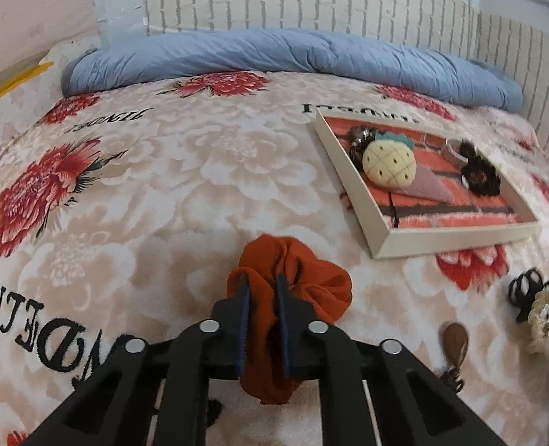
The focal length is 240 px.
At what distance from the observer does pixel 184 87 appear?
0.526 metres

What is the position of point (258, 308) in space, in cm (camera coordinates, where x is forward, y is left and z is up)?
(10.1, 0.7, -3.7)

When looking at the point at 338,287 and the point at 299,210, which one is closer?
the point at 338,287

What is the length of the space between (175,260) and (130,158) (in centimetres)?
19.0

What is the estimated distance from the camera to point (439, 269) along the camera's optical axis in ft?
0.582

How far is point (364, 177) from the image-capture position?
25.7 cm

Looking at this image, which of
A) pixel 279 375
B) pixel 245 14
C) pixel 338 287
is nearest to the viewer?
pixel 279 375

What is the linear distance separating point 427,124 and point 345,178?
385 mm

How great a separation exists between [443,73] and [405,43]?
44.4 cm

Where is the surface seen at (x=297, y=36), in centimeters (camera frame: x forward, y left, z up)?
(60.1, -8.2, 59.5)

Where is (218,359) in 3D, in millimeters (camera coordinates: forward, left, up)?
(64, 17, -42)

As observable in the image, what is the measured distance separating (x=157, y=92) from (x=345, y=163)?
54.7 cm

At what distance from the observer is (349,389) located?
5.0cm

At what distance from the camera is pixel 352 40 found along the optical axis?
25.07 inches

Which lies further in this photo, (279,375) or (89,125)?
(89,125)

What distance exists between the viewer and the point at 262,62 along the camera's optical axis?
24.31 inches

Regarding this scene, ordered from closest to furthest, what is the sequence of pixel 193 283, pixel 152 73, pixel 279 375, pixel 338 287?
pixel 279 375
pixel 338 287
pixel 193 283
pixel 152 73

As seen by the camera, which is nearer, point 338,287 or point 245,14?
point 338,287

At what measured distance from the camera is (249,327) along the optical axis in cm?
9.6

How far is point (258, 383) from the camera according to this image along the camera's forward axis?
0.086m

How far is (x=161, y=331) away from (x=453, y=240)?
24.3 centimetres

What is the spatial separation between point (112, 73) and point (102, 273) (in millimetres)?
800

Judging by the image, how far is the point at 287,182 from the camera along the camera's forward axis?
9.64 inches
